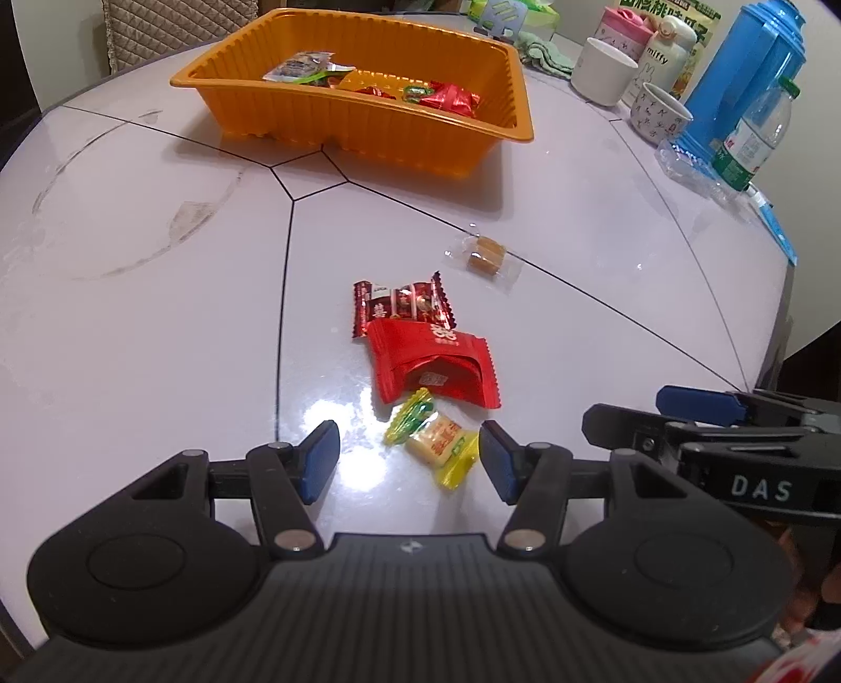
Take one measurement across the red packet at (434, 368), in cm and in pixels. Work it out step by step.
True size ≈ 3.5 cm
Endpoints: (433, 393), (436, 325)
Size in pixels = √((436 − 433)² + (393 − 325)²) = 68 px
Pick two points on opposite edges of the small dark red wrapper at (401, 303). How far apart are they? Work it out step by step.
True size ≈ 5.2 cm
Endpoints: (354, 308), (447, 300)
Size in pixels = √((447 − 354)² + (308 − 300)²) = 93 px
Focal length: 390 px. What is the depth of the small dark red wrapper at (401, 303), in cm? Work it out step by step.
Distance = focal length × true size ÷ size in pixels = 390 × 5.2 ÷ 93 = 21.8 cm
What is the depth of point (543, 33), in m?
0.510
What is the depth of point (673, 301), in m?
0.281
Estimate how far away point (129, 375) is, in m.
0.177
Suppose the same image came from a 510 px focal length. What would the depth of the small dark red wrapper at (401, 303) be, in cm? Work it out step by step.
Distance = focal length × true size ÷ size in pixels = 510 × 5.2 ÷ 93 = 28.5 cm
